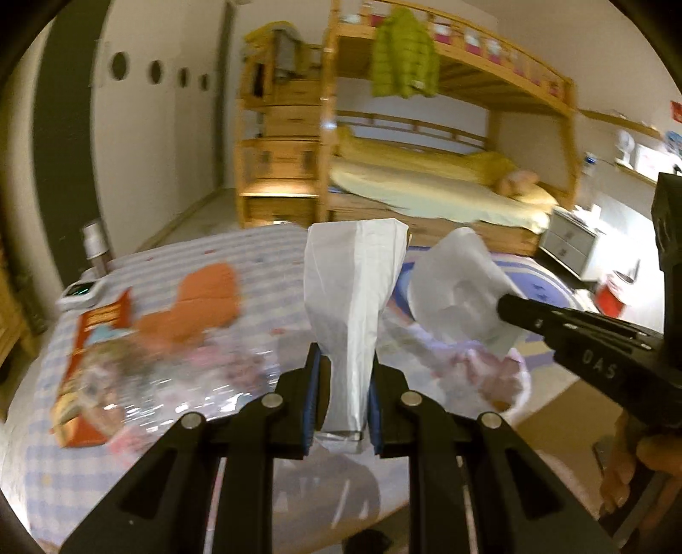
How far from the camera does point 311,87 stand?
171.7cm

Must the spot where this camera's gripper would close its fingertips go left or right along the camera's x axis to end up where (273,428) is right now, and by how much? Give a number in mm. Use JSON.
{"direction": "left", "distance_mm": 19}

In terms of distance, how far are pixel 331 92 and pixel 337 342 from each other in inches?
52.61

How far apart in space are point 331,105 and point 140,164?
1089 millimetres

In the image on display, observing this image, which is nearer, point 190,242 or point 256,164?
point 190,242

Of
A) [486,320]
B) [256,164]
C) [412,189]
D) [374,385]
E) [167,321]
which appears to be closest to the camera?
[374,385]

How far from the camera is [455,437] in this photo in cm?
6.2

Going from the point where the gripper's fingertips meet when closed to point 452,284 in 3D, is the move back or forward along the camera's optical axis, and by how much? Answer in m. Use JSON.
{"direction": "forward", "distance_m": 0.056}

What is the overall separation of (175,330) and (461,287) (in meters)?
0.239

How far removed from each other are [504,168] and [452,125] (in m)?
0.739

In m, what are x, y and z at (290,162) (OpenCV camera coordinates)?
(-0.305, -0.782, 1.478)

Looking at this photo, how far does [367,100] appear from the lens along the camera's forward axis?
6.942ft

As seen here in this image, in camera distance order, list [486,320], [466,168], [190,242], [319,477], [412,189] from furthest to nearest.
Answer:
[466,168] → [412,189] → [190,242] → [486,320] → [319,477]

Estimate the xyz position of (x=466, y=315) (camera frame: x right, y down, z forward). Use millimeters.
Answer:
(96, 20, 183)

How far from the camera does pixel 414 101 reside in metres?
2.118

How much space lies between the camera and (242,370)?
180 mm

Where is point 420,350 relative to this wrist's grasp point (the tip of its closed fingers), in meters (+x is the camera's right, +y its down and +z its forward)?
(0.079, 0.026, 0.114)

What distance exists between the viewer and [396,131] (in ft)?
7.506

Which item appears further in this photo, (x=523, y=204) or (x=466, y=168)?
(x=466, y=168)

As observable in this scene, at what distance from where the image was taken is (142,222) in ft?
3.798

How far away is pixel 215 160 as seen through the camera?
2.061 metres

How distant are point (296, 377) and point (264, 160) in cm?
166.1

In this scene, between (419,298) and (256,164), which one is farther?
(256,164)

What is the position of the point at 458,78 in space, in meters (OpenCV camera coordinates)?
(0.952, -1.683, 1.435)

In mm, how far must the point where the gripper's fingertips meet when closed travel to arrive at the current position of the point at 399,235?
71

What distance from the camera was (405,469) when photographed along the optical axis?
0.462 ft

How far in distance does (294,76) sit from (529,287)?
2.312 meters
